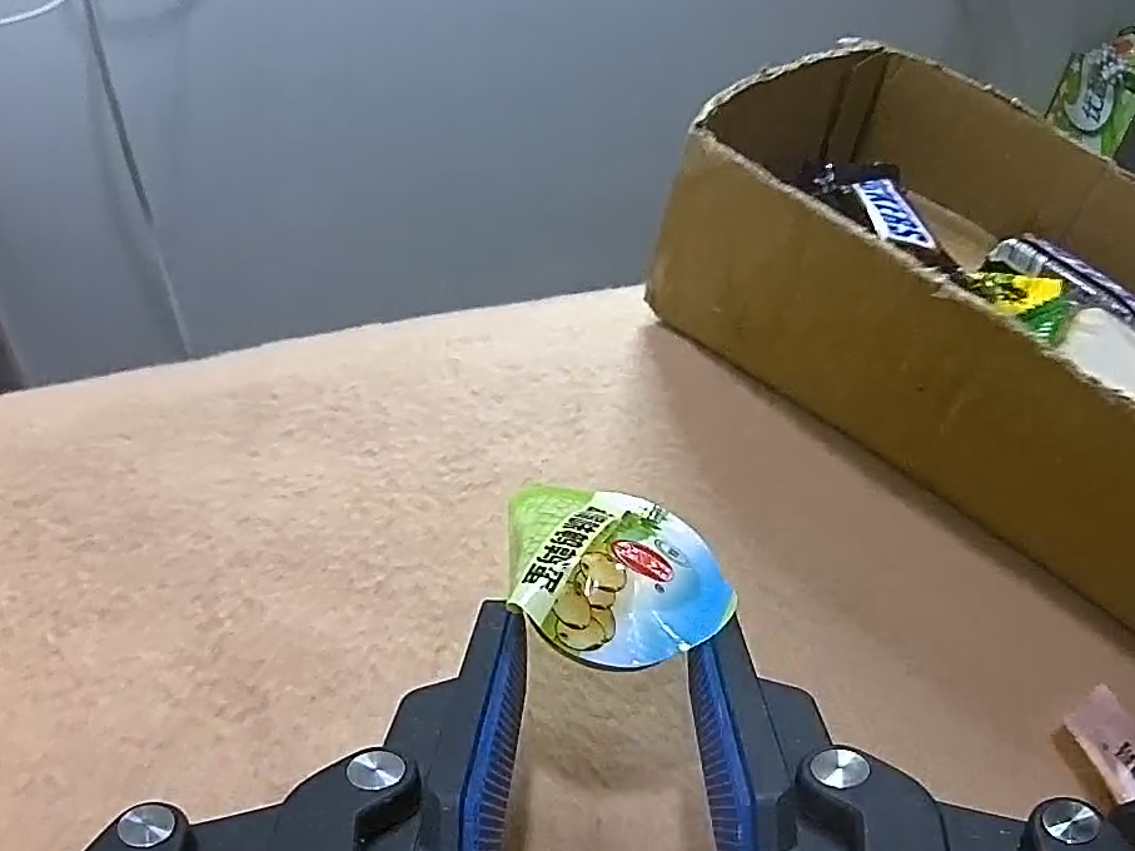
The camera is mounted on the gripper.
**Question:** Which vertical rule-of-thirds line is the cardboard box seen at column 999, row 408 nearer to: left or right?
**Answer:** right

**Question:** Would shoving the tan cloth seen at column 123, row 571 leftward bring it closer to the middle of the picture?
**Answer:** no

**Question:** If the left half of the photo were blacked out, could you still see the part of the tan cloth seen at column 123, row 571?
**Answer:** no

